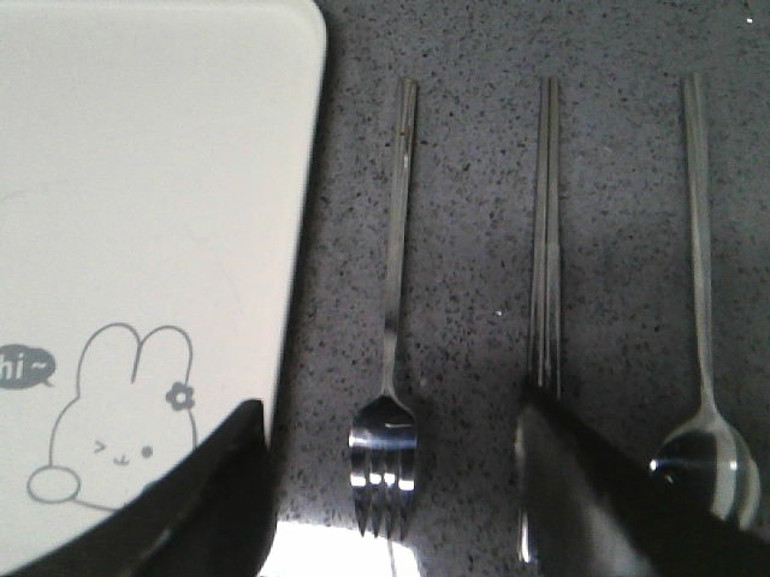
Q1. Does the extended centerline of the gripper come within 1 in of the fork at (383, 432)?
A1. No.

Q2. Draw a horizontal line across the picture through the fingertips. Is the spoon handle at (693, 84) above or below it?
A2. The spoon handle at (693, 84) appears above the fingertips in the picture.

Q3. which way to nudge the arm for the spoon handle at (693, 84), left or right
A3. Hmm, right.

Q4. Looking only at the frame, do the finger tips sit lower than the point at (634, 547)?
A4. No.

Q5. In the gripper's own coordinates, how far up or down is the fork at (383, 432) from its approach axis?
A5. Move 57 mm down.

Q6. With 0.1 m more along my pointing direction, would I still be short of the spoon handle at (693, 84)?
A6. Yes.

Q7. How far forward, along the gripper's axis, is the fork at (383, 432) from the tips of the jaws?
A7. The fork at (383, 432) is 81 mm ahead.

